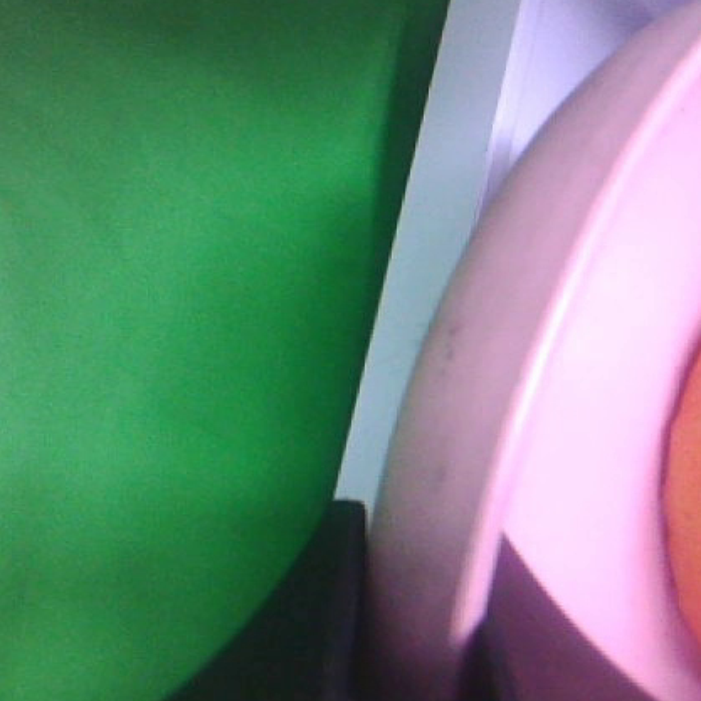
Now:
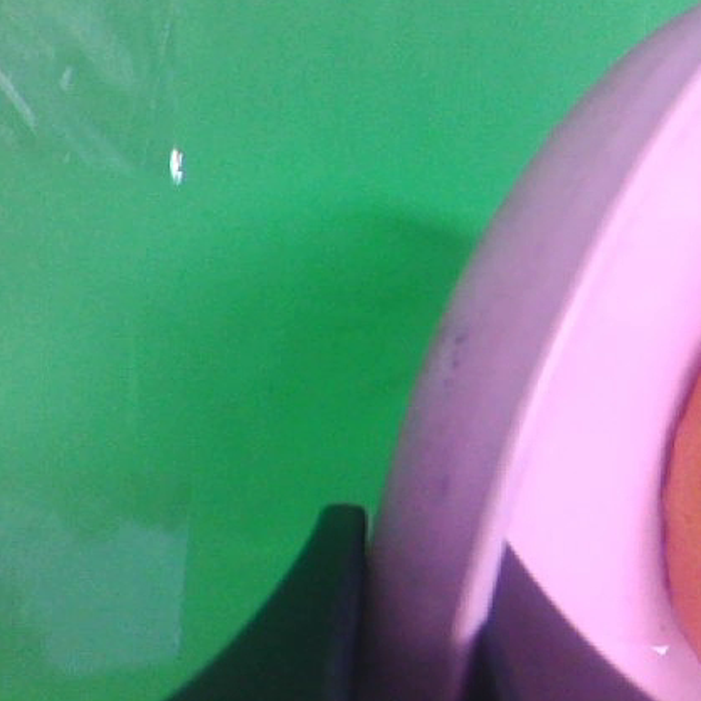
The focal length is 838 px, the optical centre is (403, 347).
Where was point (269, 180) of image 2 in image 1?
out of view
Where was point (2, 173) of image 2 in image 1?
out of view
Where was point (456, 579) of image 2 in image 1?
moved
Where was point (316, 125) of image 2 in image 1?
out of view
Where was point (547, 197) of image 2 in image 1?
moved
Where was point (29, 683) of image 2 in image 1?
out of view
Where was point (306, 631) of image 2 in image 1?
on the gripper
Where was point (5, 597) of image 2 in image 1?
out of view
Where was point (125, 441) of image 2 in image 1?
out of view
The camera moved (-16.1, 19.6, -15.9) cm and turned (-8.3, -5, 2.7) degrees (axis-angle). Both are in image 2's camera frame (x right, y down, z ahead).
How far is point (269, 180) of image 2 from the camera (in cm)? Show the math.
Match in image 1: out of view, so can't triangulate
Depth ≈ 25.4 cm
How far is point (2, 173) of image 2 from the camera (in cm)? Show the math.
Match in image 1: out of view, so can't triangulate
Depth ≈ 20.6 cm
